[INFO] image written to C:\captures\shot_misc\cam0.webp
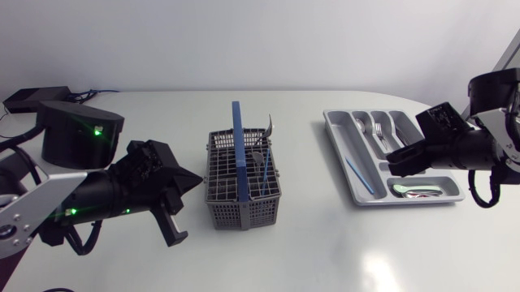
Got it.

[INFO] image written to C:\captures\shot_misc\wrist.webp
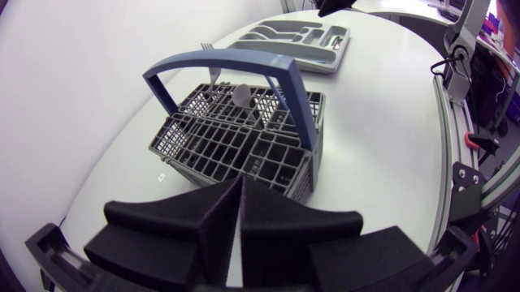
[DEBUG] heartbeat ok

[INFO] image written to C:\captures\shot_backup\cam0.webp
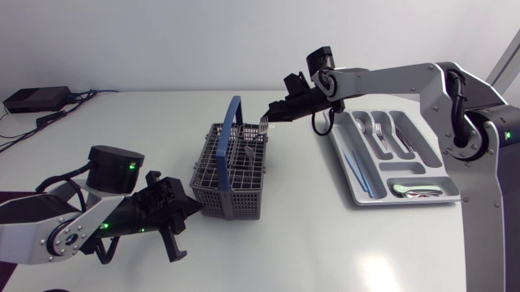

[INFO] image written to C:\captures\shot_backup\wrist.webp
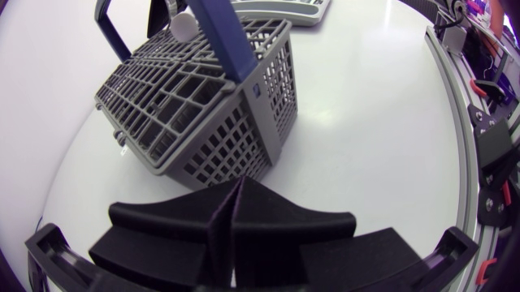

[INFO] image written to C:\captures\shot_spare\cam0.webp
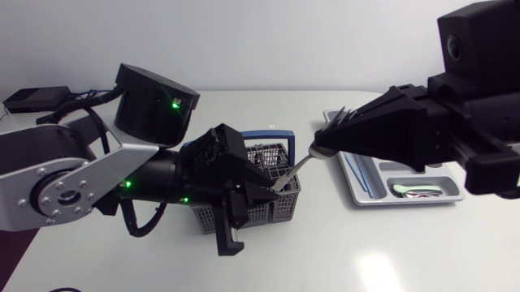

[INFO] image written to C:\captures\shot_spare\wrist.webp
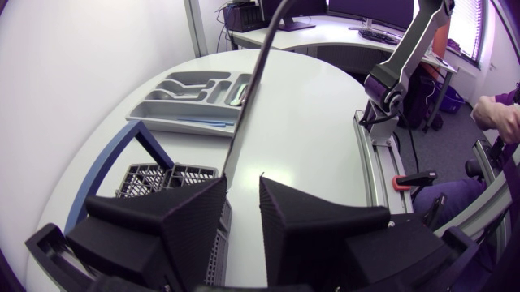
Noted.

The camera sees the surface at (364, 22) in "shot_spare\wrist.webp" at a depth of 1411 millimeters.
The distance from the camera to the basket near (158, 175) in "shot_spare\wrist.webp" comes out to 221 millimeters.
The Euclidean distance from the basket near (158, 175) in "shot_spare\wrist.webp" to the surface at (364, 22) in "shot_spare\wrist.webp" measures 2142 millimeters.
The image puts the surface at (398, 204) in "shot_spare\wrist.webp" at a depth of 219 millimeters.
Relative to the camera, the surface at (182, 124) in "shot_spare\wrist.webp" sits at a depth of 410 millimeters.
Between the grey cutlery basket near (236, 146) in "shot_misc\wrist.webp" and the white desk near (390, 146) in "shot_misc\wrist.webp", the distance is 261 millimeters.
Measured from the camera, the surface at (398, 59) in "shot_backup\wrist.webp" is 235 millimeters away.
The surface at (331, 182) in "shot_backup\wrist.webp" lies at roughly 169 millimeters from the camera.
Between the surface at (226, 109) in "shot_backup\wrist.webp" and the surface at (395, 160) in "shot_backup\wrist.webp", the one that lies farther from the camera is the surface at (395, 160) in "shot_backup\wrist.webp".
